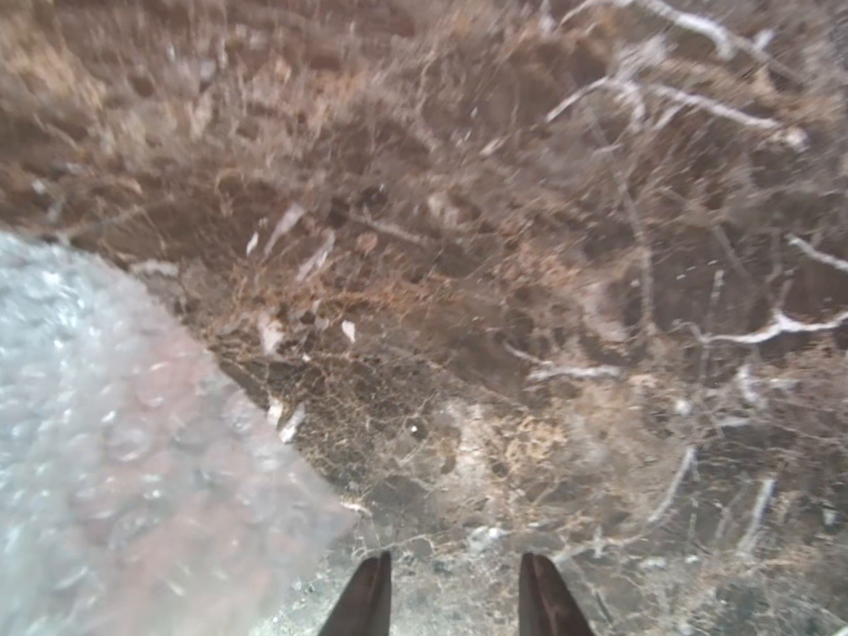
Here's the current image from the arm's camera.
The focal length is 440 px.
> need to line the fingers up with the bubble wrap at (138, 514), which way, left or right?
Left.
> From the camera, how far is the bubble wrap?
15.7cm.
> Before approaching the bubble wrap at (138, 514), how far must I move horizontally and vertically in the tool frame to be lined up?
11.4cm to the left and 3.7cm down.
